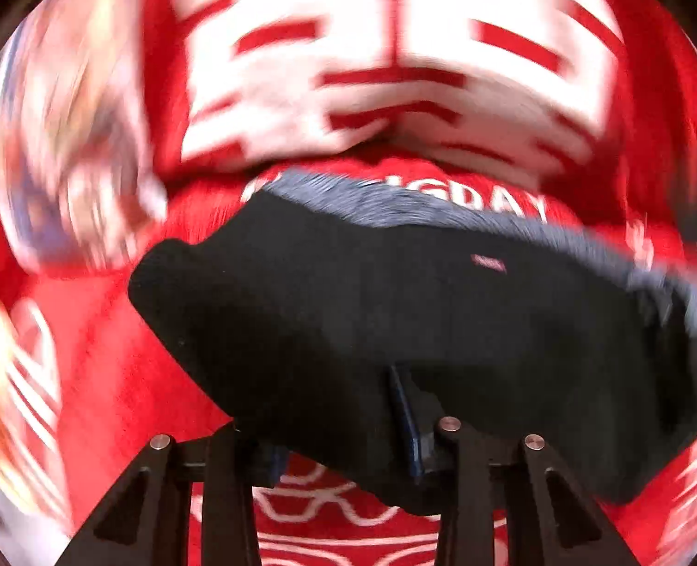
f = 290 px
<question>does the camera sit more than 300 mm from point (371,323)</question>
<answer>No.</answer>
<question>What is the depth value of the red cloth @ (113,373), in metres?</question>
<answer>0.176 m.</answer>
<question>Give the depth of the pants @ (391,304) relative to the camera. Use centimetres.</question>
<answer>16.7 cm.</answer>
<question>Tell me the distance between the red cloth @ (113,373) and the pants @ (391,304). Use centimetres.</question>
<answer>23.7 cm.</answer>
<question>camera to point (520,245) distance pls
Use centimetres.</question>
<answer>18.6 cm.</answer>
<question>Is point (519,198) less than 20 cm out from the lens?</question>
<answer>No.</answer>
